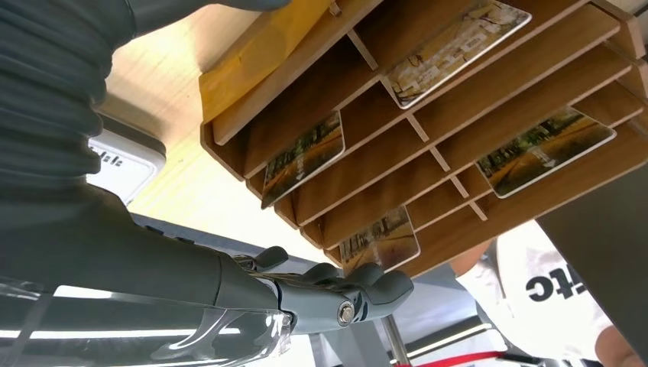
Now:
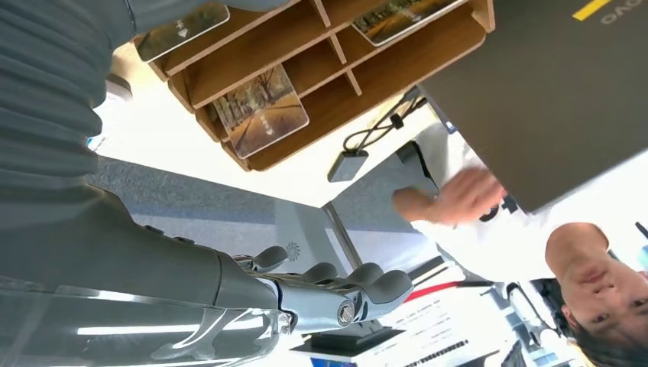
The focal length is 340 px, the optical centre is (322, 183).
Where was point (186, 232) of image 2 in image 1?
hidden
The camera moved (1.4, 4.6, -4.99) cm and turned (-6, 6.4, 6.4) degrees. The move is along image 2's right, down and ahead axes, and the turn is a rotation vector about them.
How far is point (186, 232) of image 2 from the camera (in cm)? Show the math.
Match in image 1: hidden, so can't triangulate
Depth by eye ≈ 216.2 cm
